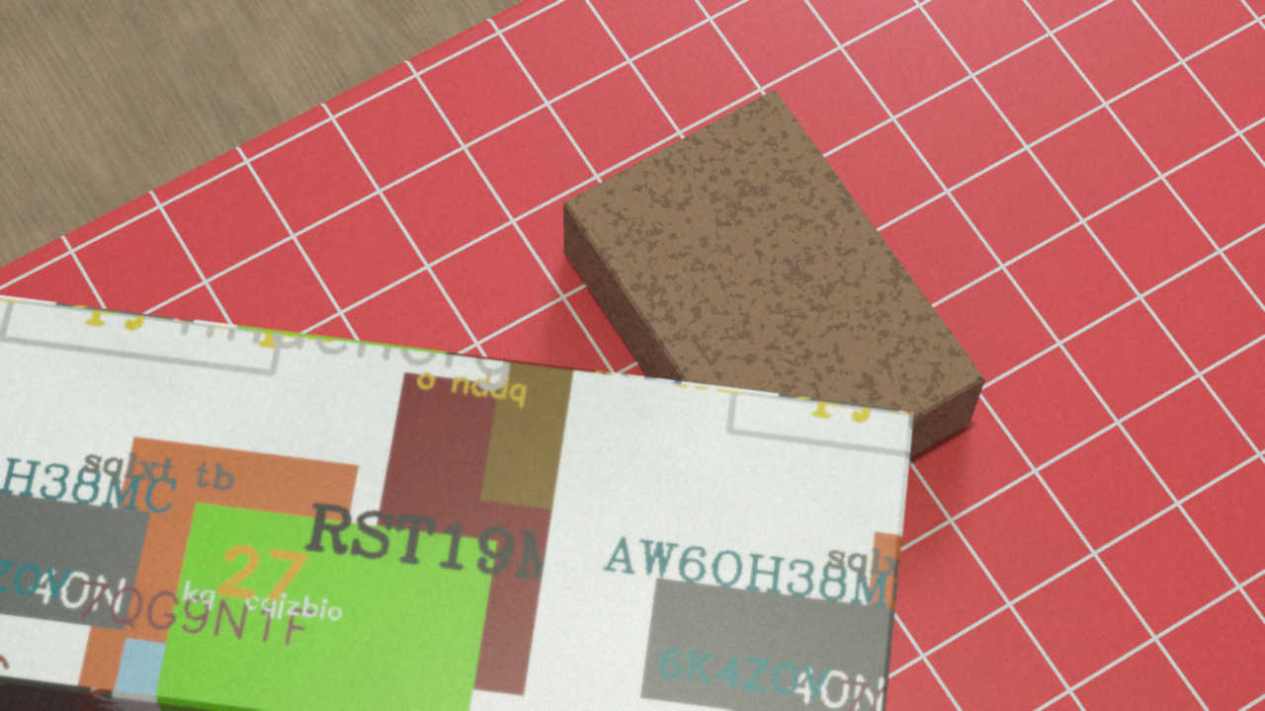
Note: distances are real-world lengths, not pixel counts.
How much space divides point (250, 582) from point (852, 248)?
0.892 ft

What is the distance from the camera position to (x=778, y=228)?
627mm

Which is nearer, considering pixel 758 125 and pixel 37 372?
pixel 37 372

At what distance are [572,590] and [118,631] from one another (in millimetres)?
67

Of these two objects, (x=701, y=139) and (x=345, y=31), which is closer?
(x=701, y=139)

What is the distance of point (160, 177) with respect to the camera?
1639 mm

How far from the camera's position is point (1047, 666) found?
0.61m

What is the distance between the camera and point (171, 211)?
65.9 cm

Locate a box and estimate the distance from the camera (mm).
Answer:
[765, 276], 622 mm

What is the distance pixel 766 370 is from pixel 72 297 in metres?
0.18

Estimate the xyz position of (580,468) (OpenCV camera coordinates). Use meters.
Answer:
(-0.008, 0.017, 0.392)

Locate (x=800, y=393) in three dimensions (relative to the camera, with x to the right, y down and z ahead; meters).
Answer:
(0.039, 0.009, 0.610)

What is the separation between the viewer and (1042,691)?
611 mm

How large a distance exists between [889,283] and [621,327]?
0.07 metres

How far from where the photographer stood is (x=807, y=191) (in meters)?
0.63

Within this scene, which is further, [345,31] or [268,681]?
[345,31]

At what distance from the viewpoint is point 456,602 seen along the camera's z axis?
1.257 feet

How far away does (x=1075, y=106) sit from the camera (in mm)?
675
